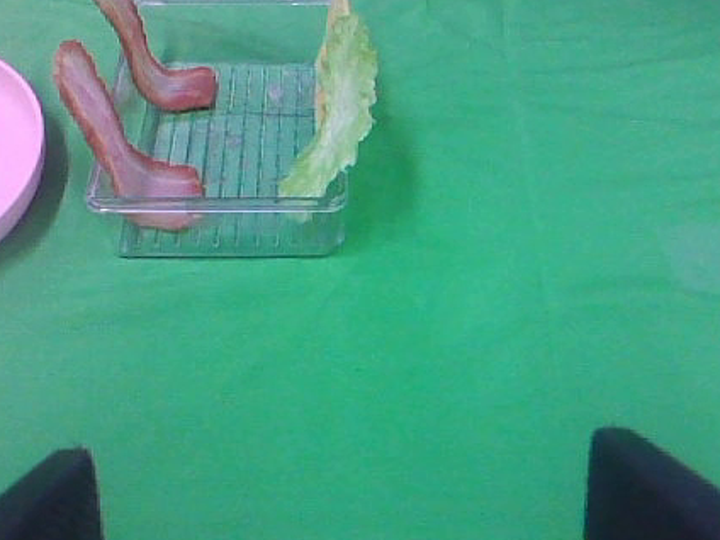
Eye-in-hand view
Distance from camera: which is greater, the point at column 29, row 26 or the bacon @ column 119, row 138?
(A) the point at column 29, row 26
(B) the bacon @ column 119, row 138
(A) the point at column 29, row 26

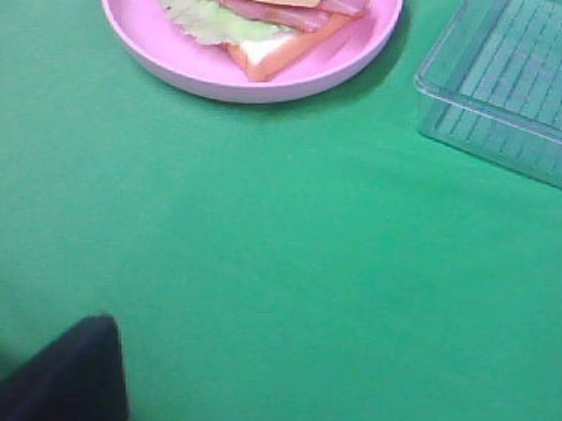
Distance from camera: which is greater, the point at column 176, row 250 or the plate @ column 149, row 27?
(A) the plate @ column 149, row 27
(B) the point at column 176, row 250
(A) the plate @ column 149, row 27

